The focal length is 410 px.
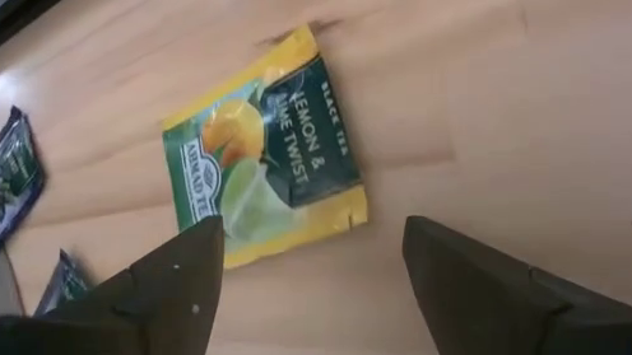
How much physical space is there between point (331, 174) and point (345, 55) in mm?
38

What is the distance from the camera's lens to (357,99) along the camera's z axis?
126 millimetres

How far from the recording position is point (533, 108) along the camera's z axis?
4.07 inches

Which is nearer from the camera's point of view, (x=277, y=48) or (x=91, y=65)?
(x=277, y=48)

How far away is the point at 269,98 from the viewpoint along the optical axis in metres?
0.141

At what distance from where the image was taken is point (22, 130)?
0.747ft

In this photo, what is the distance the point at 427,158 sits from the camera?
11.5 cm

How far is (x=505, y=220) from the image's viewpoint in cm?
10.4

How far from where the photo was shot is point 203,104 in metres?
0.157

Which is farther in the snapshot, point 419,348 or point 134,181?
point 134,181

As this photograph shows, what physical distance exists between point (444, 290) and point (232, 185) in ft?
0.265

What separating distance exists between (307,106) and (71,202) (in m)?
0.141

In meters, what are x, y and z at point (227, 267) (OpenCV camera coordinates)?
(-0.031, 0.031, 0.142)

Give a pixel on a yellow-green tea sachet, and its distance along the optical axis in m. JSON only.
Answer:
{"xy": [264, 167], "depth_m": 0.138}

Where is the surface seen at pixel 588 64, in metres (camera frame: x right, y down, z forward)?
(0.062, -0.026, 0.099)

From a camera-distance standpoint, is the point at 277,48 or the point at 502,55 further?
the point at 277,48

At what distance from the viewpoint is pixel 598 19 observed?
99 millimetres

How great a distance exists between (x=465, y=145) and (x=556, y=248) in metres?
0.031
